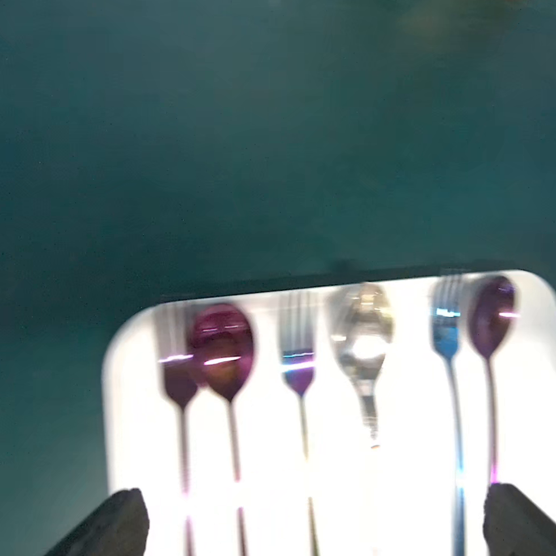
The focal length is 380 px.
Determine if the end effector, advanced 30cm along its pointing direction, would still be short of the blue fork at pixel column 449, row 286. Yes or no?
no
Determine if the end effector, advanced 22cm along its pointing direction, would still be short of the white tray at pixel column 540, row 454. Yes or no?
no
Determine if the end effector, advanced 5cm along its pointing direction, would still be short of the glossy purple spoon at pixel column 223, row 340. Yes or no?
yes
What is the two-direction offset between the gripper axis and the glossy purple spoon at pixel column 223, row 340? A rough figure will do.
Move the gripper 0.05m to the left and 0.04m down.
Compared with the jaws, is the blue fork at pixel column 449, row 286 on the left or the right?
Should be right.
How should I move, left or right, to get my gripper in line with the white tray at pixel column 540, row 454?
Confirmed: right.
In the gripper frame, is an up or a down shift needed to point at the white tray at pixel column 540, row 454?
To aim directly at the white tray at pixel column 540, row 454, the end effector must shift, in its own frame, down.
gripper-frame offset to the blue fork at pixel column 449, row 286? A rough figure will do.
Measured from the fingertips in the tool frame, the blue fork at pixel column 449, row 286 lies 0.10m to the right, 0.04m down and 0.18m forward.
